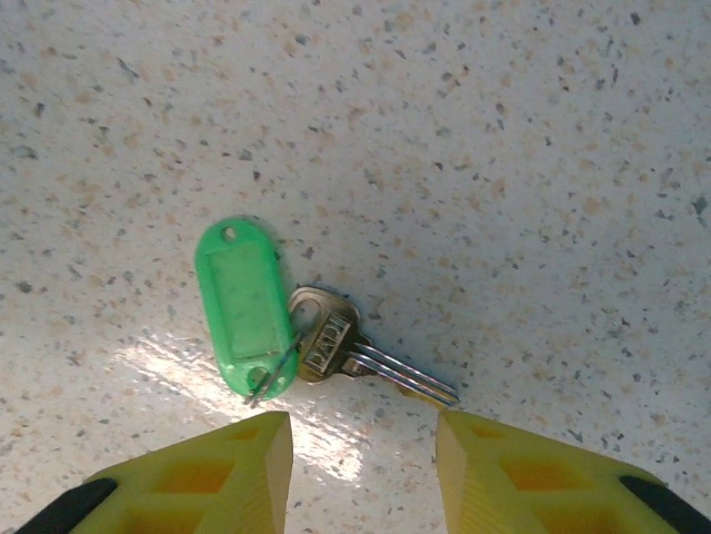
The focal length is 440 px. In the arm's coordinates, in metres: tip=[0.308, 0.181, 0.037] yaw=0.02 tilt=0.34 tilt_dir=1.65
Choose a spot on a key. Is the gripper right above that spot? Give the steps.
Key: pixel (333, 345)
Going straight down, the gripper lands at: (365, 386)
Gap right in the picture: about -0.008 m
Gap up in the picture: about 0.012 m
Picture right, in the arm's axes = (cos(yaw), sin(yaw)) = (cos(0.02), sin(0.02)) = (1.000, 0.020)
Picture up, in the arm's axes = (-sin(yaw), cos(yaw)) = (-0.020, 1.000)
Move = gap right * picture right + gap up * picture up = -0.008 * (1.000, 0.020) + 0.012 * (-0.020, 1.000) = (-0.008, 0.012) m
New position = tip + move = (0.308, 0.181) + (-0.008, 0.012) = (0.300, 0.193) m
Distance to move = sqrt((-0.008)^2 + 0.012^2) = 0.014 m
Lined up (within 0.02 m)? 0.014 < 0.02, so yes
